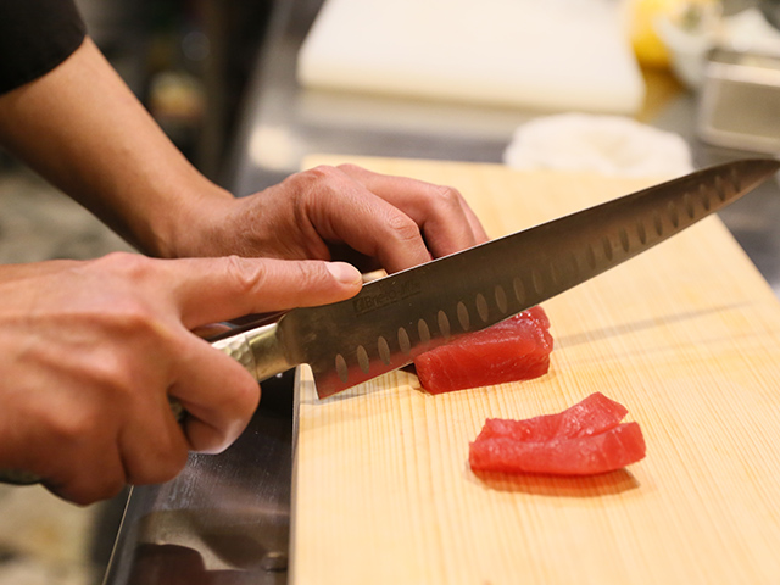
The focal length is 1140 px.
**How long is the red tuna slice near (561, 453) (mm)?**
I make the red tuna slice near (561, 453) about 76 mm.

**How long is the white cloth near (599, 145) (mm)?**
I make the white cloth near (599, 145) about 126 mm.

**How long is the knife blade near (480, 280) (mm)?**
I make the knife blade near (480, 280) about 272 mm.

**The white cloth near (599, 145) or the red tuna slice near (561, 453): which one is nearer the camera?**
The closer one is the red tuna slice.

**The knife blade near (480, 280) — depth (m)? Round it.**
The depth is 0.55 m.

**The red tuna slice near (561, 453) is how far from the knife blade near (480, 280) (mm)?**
approx 96 mm

